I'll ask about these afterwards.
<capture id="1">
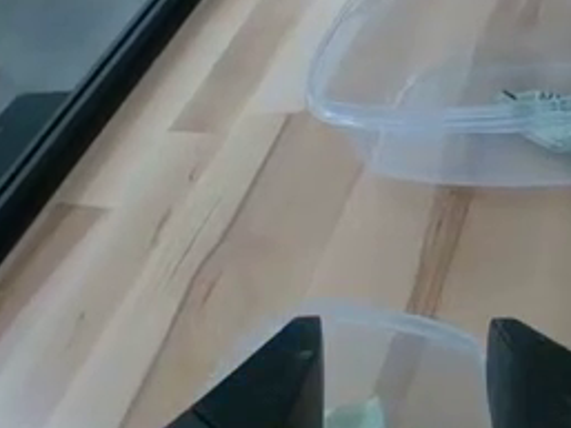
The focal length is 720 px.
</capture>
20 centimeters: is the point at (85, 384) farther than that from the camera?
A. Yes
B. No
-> A. Yes
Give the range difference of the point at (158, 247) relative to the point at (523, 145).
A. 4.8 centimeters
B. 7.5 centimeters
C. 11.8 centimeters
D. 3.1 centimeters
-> B. 7.5 centimeters
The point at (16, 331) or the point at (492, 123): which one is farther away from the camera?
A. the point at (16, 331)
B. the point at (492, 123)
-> A. the point at (16, 331)
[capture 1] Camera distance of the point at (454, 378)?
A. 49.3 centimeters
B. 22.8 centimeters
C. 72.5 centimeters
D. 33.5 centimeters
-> B. 22.8 centimeters
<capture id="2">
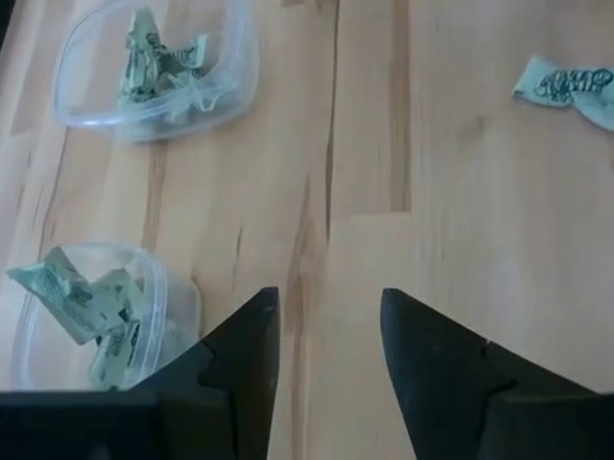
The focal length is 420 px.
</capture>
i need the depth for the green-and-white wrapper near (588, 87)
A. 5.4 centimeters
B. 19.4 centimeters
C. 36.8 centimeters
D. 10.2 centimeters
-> B. 19.4 centimeters
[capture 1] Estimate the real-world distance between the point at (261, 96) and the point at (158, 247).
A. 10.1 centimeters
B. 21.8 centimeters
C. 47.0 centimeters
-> A. 10.1 centimeters
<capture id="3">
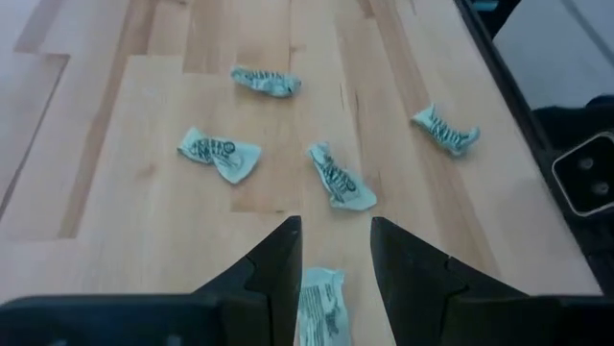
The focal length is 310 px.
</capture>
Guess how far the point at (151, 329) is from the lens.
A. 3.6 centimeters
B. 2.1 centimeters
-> A. 3.6 centimeters
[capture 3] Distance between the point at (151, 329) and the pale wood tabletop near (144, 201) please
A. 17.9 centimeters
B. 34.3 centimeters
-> A. 17.9 centimeters
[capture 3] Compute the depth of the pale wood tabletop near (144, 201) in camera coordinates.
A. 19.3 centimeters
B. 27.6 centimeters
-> A. 19.3 centimeters
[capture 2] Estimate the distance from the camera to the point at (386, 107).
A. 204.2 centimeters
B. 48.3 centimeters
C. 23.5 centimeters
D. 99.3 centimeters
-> C. 23.5 centimeters
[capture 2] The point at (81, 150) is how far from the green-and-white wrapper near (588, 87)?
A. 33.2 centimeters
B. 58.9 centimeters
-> A. 33.2 centimeters
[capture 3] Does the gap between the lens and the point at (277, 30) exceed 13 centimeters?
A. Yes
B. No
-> A. Yes
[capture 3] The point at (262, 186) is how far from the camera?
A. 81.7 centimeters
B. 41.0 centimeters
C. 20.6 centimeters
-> C. 20.6 centimeters
